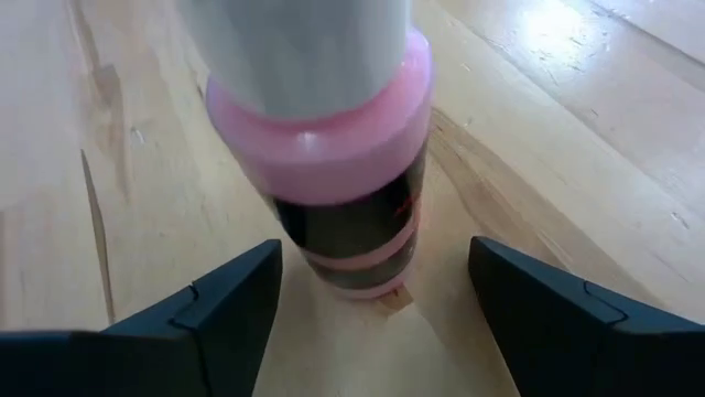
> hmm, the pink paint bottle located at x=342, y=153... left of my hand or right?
It's left for the pink paint bottle located at x=342, y=153.
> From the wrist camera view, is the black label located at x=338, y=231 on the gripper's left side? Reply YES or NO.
YES.
